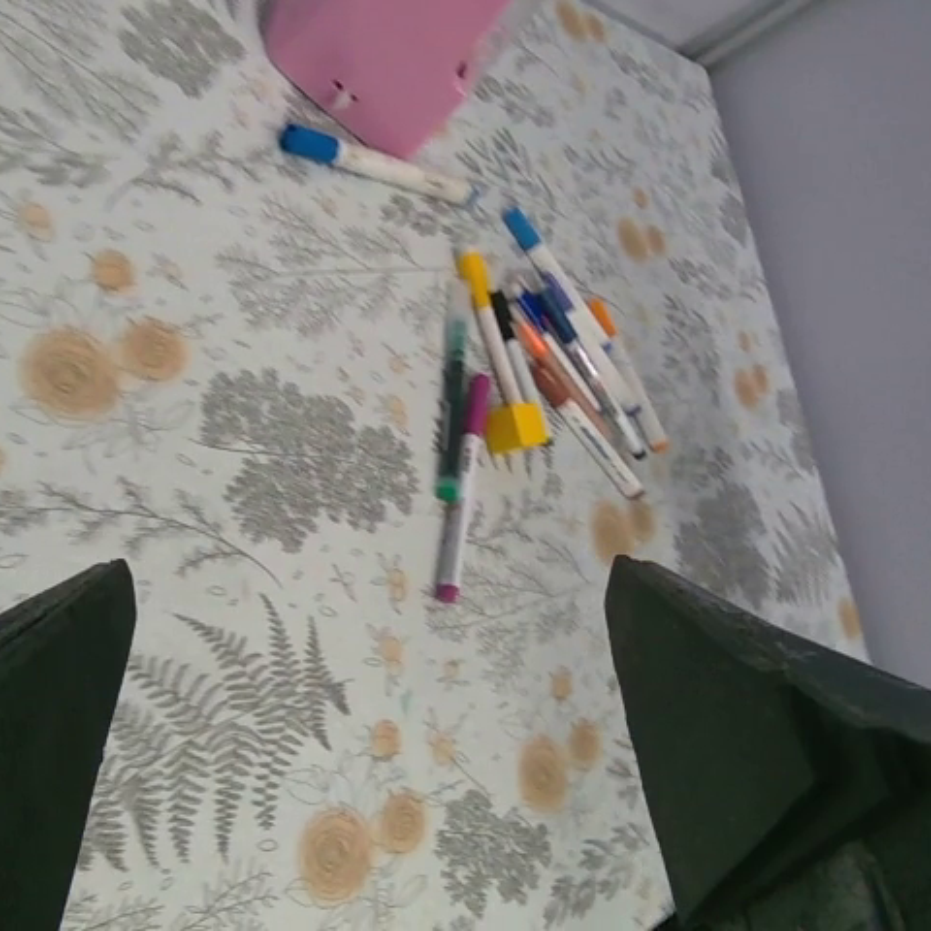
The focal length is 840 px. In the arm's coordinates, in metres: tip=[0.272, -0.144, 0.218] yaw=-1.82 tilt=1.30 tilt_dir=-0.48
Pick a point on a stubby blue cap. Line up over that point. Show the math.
Stubby blue cap: pixel (307, 144)
Going straight down, the gripper lands at: (5, 675)
Gap right in the picture ≈ 0.107 m
Gap up in the picture ≈ 0.287 m
Picture right, in the arm's axes = (cos(yaw), sin(yaw)) = (cos(-1.82), sin(-1.82)) = (-0.247, -0.969)
Picture up, in the arm's axes = (-sin(yaw), cos(yaw)) = (0.969, -0.247)
Move = gap right × picture right + gap up × picture up = 0.107 × (-0.247, -0.969) + 0.287 × (0.969, -0.247) = (0.252, -0.175) m
Goal = tip + move = (0.272, -0.144) + (0.252, -0.175) = (0.524, -0.319) m
Distance to move = √(0.252² + (-0.175)²) = 0.307 m
Lined up to begin with (within 0.02 m)? 0.307 ≥ 0.02, so no
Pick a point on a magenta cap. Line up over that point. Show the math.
Magenta cap: pixel (478, 383)
Going straight down, the gripper lands at: (5, 675)
Gap right in the picture ≈ 0.239 m
Gap up in the picture ≈ 0.188 m
Picture right, in the arm's axes = (cos(yaw), sin(yaw)) = (cos(-1.82), sin(-1.82)) = (-0.247, -0.969)
Picture up, in the arm's axes = (-sin(yaw), cos(yaw)) = (0.969, -0.247)
Move = gap right × picture right + gap up × picture up = 0.239 × (-0.247, -0.969) + 0.188 × (0.969, -0.247) = (0.123, -0.278) m
Goal = tip + move = (0.272, -0.144) + (0.123, -0.278) = (0.395, -0.422) m
Distance to move = √(0.123² + (-0.278)²) = 0.304 m
Lined up to begin with (within 0.02 m)? 0.304 ≥ 0.02, so no
